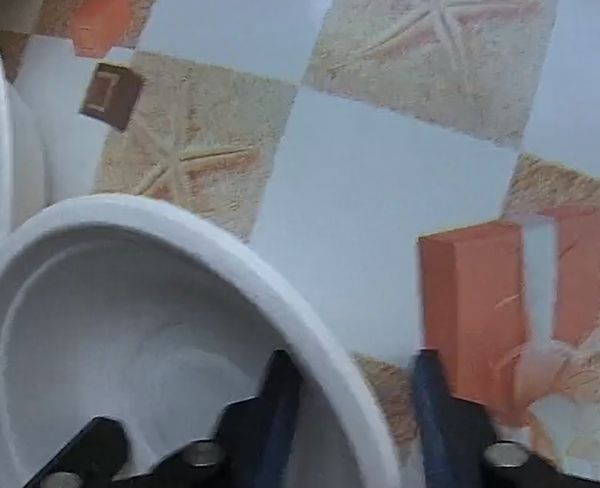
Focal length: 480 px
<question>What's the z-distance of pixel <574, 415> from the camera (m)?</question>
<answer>Maybe 0.117 m.</answer>
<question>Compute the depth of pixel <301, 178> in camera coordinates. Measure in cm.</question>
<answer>13.8 cm or so.</answer>
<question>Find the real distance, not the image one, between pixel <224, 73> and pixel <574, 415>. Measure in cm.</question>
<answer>Best guess: 15.1 cm.</answer>
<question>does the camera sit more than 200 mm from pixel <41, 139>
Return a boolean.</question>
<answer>false</answer>
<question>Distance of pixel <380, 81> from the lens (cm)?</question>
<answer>It's 13.0 cm away.</answer>
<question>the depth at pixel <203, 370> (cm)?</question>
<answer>Close to 14.7 cm.</answer>
